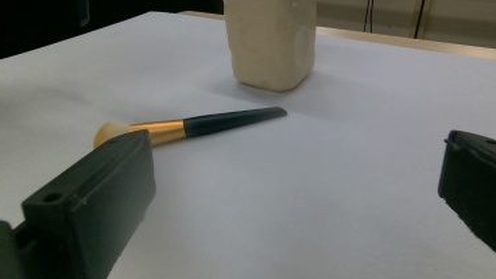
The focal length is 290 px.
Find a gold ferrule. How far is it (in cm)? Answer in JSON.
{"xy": [167, 131], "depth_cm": 25.9}
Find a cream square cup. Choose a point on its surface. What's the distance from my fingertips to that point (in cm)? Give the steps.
Where the fingertips would meet: pixel (292, 136), depth ≈ 11.2 cm
Cream square cup: pixel (270, 2), depth ≈ 26.8 cm
Ahead = object depth − fingertip depth = 26.8 − 11.2 = 15.6 cm
Right of the fingertips ≈ -0.8 cm
Down from the fingertips ≈ -11.4 cm
Total distance = √(ahead² + right² + down²) = √(15.6² + (-0.8)² + (-11.4)²) = 19.3 cm
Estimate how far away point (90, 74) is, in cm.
40.3
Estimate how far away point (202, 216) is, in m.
0.199
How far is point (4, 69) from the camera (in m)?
0.444
